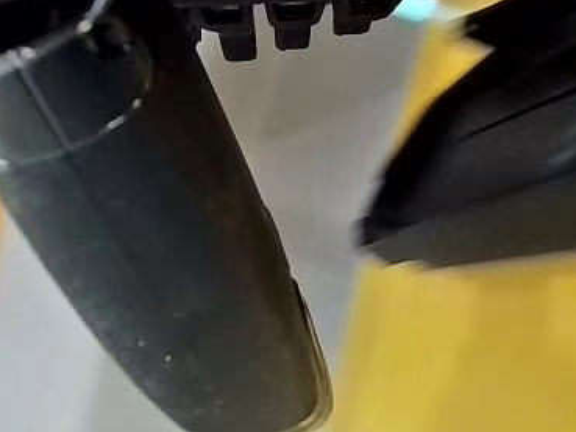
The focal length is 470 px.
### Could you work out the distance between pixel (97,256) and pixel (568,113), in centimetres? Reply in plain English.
Between pixel (97,256) and pixel (568,113), the distance is 17.6 centimetres.

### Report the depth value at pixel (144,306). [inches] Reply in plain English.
In camera coordinates, pixel (144,306) has a depth of 2.6 inches.

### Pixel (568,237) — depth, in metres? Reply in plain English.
Looking through the camera, pixel (568,237) is about 0.172 metres away.

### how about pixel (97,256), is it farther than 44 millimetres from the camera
Yes

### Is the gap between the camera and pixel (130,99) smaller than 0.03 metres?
No

